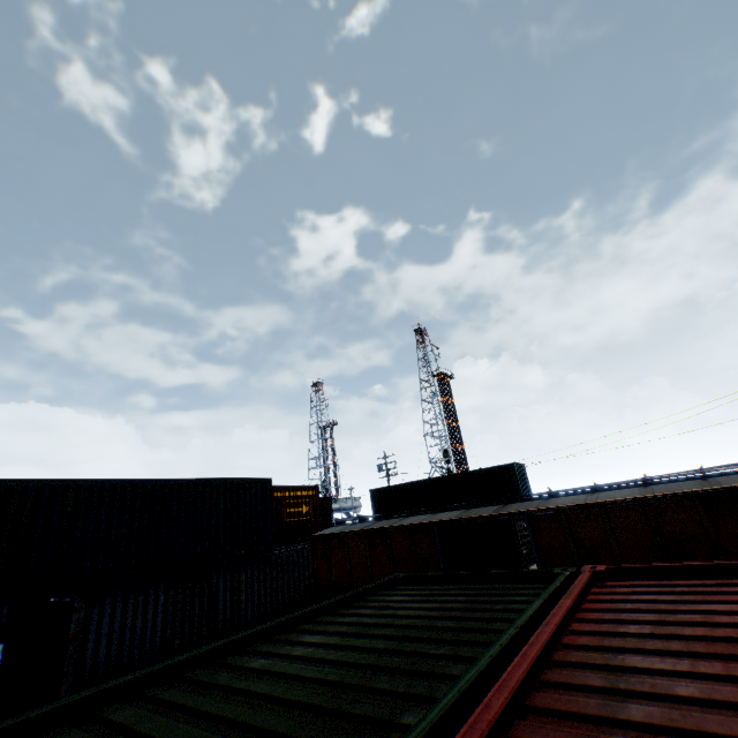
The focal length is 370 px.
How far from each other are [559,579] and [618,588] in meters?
0.52

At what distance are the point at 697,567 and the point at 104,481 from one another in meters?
13.9

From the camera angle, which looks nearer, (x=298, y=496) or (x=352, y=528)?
(x=352, y=528)

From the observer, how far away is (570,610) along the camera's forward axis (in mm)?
2996

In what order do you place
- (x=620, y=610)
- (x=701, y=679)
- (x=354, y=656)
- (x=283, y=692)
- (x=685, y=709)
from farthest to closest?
1. (x=620, y=610)
2. (x=354, y=656)
3. (x=283, y=692)
4. (x=701, y=679)
5. (x=685, y=709)

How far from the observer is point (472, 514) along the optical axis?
34.1 ft

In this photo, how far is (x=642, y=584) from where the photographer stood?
3.70 metres

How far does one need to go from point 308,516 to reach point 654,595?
1944cm

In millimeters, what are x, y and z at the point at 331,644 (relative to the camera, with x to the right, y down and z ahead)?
(-326, 2392, 3209)

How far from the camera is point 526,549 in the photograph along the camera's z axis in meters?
21.6

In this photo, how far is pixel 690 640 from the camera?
7.75ft

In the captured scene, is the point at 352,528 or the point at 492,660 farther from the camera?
the point at 352,528

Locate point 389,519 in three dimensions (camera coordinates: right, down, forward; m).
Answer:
(0.71, 5.28, 12.95)

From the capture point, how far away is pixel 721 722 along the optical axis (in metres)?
1.53

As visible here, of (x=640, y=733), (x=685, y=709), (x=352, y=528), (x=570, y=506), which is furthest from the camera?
(x=352, y=528)

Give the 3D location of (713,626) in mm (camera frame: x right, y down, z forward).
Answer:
(2352, 1761, 2521)

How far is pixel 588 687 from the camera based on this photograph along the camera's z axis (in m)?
1.96

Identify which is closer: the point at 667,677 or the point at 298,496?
the point at 667,677

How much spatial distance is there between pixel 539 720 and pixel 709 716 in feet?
2.28

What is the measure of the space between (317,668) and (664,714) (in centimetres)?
210

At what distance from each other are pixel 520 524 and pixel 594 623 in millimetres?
22100

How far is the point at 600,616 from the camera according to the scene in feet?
9.70

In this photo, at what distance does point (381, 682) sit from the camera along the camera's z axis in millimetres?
2334
